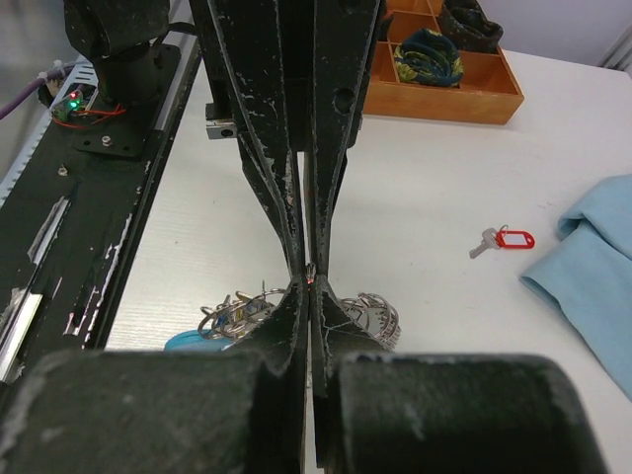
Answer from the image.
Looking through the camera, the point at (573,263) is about 38.0 centimetres away.
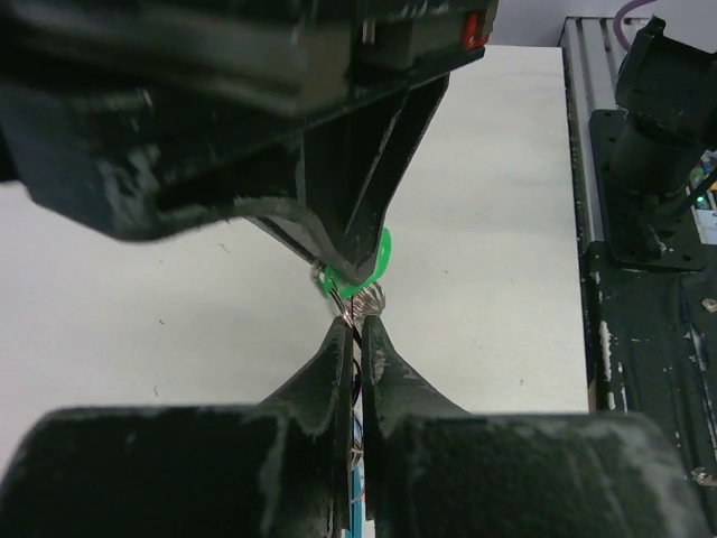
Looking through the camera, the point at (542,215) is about 38.9 centimetres away.
